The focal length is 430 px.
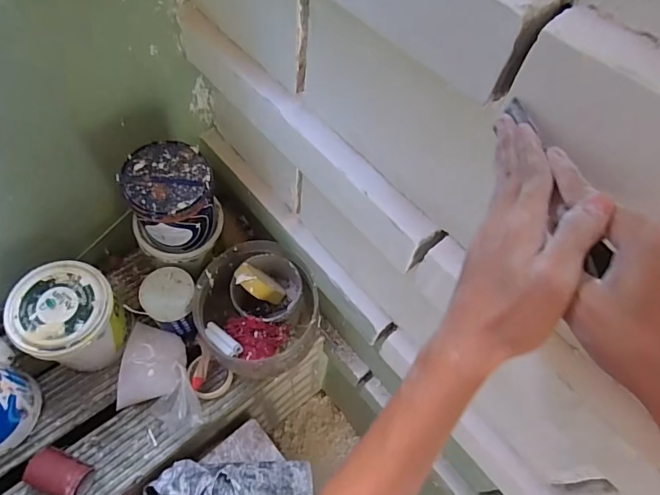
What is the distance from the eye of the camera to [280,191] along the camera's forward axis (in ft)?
2.865

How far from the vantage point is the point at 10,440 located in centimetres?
82.8

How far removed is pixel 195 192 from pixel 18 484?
0.662m

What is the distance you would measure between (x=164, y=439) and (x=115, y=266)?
16.70 inches

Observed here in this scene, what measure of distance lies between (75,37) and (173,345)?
57.5 cm

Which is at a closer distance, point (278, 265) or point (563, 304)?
point (563, 304)

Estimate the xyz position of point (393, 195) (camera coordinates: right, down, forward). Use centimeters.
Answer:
(8.1, -6.7, 55.6)

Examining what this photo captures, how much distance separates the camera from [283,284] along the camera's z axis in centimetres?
99.6

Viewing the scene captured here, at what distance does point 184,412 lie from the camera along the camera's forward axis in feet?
2.835

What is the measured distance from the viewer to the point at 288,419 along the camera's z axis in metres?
1.422

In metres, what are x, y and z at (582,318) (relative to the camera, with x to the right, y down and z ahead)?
(0.142, 0.040, 0.242)

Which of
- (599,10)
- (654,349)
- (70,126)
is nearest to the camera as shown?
(654,349)

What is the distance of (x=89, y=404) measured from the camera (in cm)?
91.6

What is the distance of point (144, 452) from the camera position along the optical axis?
2.845ft

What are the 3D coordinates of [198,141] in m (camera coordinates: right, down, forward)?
(-0.293, -0.237, 0.960)

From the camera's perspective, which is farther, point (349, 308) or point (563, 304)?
point (349, 308)

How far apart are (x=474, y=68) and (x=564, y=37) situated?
0.071 metres

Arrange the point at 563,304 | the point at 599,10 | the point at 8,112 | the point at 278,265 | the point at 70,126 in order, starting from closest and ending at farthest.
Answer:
the point at 563,304, the point at 599,10, the point at 8,112, the point at 70,126, the point at 278,265

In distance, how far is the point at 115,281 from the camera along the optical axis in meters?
1.033

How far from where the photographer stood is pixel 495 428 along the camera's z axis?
655 millimetres

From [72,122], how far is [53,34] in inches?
6.65

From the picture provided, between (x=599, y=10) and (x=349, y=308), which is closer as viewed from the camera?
(x=599, y=10)

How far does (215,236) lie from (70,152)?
305 millimetres
